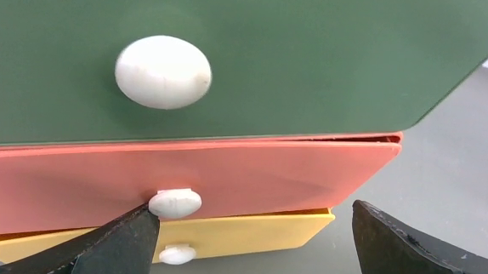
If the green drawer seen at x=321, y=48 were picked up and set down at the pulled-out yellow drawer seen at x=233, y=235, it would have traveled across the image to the left.
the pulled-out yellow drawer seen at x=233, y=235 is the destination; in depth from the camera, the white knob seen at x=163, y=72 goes farther
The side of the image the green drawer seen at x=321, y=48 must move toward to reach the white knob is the left.
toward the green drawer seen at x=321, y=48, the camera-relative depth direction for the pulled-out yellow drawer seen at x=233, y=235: closer
